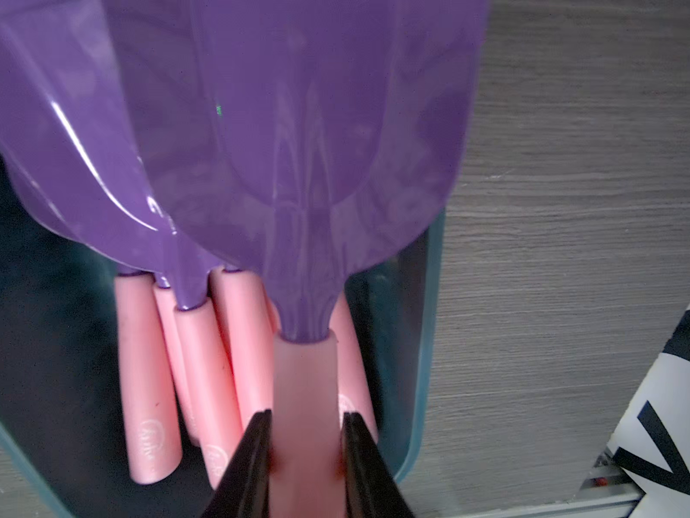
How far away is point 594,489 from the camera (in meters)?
0.335

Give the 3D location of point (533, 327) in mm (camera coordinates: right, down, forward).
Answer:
(130, 45, 219)

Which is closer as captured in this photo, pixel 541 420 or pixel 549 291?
pixel 549 291

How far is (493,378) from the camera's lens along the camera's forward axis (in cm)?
23.1

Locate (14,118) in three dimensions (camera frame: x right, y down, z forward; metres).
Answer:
(-0.096, -0.038, 0.074)

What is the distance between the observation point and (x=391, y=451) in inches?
5.88

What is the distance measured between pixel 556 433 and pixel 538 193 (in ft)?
0.703

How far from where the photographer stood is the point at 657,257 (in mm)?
216

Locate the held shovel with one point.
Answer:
(303,180)

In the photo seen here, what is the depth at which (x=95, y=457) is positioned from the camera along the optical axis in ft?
0.410

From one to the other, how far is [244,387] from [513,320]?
0.597 ft

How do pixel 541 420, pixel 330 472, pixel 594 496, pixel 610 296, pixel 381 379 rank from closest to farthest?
pixel 330 472, pixel 381 379, pixel 610 296, pixel 541 420, pixel 594 496

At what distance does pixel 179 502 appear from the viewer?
14.3cm

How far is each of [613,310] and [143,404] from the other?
0.304 metres

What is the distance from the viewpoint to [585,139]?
0.563ft

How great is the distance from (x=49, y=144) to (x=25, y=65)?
20mm

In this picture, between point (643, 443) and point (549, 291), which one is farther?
point (643, 443)

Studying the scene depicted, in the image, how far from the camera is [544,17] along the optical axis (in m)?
0.144
